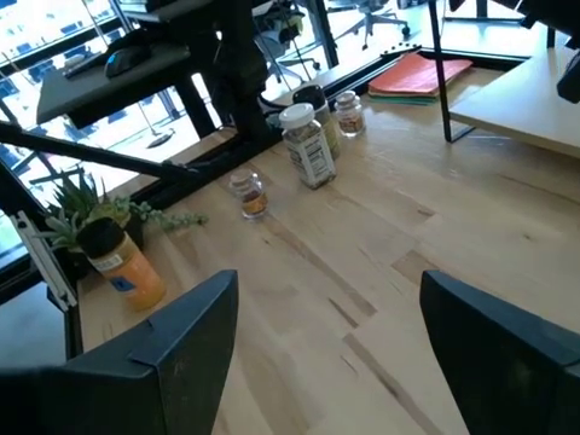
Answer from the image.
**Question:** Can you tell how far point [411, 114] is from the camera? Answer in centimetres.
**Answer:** Approximately 61.6 cm

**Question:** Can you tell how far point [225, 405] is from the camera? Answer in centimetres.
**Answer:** Approximately 33.5 cm

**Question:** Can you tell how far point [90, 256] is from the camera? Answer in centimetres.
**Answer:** Approximately 41.5 cm

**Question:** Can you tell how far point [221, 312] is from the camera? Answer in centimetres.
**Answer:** Approximately 8.8 cm

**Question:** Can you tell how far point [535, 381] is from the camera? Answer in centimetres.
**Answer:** Approximately 6.2 cm

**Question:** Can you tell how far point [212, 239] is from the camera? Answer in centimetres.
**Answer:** Approximately 53.1 cm

